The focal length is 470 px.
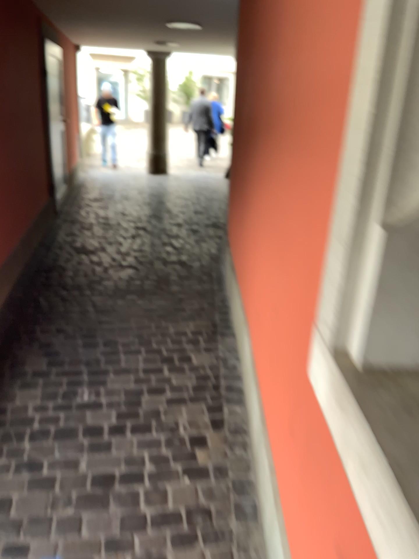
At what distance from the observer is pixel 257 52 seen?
8.23 feet

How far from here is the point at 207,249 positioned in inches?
177

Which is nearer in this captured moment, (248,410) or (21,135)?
(248,410)

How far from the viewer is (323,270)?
3.23 feet

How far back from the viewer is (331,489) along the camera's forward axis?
2.85 ft

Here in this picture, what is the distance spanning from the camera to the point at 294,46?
152cm

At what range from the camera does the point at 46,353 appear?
100 inches

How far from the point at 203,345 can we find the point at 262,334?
0.86 metres

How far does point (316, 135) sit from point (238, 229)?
1716 millimetres

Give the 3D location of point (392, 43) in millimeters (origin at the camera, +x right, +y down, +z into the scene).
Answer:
(291, -362, 746)

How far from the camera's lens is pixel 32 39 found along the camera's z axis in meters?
4.06

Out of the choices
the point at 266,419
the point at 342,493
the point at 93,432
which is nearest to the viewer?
the point at 342,493

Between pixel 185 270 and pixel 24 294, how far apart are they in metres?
1.26

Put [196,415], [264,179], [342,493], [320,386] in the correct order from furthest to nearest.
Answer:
[264,179]
[196,415]
[320,386]
[342,493]

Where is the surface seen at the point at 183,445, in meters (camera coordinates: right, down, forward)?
(-0.10, 0.70, 1.92)

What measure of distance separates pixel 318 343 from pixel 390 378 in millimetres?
185

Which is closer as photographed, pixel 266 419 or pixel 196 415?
pixel 266 419

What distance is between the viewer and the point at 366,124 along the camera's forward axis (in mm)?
819

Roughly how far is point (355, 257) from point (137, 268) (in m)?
3.11

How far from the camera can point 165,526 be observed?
5.09ft

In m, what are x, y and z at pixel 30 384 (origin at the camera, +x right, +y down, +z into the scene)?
(-0.86, 0.53, 2.28)

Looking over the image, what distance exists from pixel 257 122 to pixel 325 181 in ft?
5.30

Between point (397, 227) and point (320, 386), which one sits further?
point (320, 386)
